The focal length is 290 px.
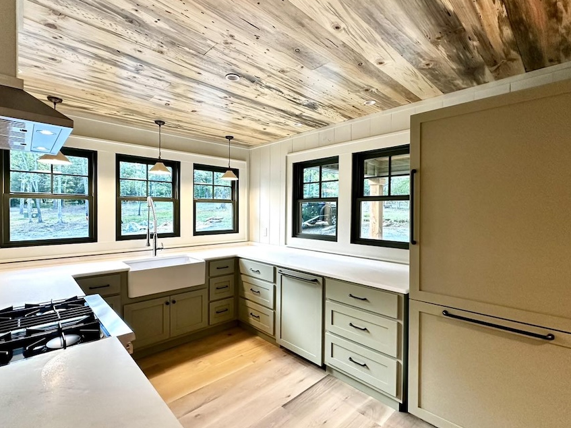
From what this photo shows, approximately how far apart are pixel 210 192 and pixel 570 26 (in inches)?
146

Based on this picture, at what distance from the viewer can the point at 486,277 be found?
164cm

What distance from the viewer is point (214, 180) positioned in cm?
412

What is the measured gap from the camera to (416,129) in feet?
6.34

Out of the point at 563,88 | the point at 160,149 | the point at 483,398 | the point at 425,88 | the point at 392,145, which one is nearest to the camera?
the point at 563,88

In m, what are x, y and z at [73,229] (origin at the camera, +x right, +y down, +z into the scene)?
(-2.22, 0.16, 3.04)

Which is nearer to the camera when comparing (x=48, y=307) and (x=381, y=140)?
(x=48, y=307)

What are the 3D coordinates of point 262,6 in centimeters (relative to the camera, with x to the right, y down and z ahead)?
(-10, -96, 133)

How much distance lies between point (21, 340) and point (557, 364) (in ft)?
8.04

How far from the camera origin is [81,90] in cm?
232

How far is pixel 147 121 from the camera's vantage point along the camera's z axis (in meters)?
3.15

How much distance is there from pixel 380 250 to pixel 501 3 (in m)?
2.03

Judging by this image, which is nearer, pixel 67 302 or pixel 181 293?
pixel 67 302

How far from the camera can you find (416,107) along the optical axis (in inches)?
101

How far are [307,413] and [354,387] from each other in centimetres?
50

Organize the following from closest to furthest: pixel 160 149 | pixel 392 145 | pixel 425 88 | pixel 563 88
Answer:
pixel 563 88, pixel 425 88, pixel 392 145, pixel 160 149

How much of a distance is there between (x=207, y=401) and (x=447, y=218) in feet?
7.09

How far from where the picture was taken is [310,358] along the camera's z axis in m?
2.65

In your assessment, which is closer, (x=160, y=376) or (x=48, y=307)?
(x=48, y=307)

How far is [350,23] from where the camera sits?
1.43 m

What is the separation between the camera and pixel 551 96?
4.71 feet

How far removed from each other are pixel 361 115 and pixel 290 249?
1835 mm

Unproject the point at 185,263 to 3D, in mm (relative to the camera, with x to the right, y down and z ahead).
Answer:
(-1101, 544, 3198)
